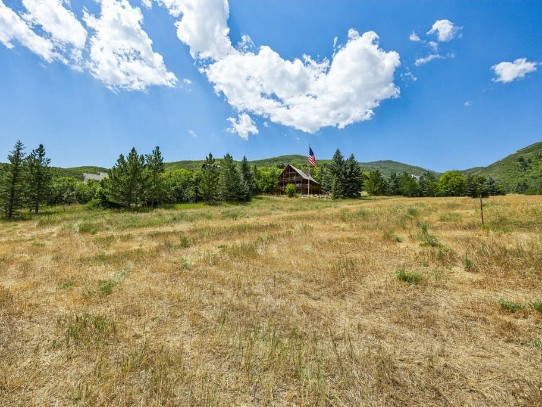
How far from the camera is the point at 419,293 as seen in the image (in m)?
5.22

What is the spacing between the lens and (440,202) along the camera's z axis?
2968 cm

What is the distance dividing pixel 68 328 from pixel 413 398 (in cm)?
594

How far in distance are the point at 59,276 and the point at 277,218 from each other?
50.1 ft

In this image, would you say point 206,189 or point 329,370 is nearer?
point 329,370

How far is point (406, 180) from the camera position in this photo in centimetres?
6211

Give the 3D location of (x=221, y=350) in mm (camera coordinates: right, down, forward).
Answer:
(-864, 2517, 3345)

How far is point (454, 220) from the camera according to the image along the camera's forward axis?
13.8 metres

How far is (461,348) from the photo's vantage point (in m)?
3.40

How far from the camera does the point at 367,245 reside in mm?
9190

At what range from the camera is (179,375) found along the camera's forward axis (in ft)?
9.17

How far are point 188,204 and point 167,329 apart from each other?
36.2 metres

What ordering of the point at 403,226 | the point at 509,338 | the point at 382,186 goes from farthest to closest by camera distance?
the point at 382,186 > the point at 403,226 > the point at 509,338

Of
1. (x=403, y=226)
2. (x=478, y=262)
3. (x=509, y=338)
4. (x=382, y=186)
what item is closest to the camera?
(x=509, y=338)

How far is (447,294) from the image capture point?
5129 mm

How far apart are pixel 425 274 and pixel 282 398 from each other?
5.70 meters

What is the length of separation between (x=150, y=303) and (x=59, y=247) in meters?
9.78

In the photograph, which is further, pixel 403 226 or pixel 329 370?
pixel 403 226

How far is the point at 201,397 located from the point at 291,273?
4351mm

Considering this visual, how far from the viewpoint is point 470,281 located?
5.69 meters

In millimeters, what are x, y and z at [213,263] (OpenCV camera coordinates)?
(-2304, 2342, 7651)

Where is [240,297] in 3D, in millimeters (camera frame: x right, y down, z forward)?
(-817, 2444, 5100)

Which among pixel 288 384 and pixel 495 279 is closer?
pixel 288 384
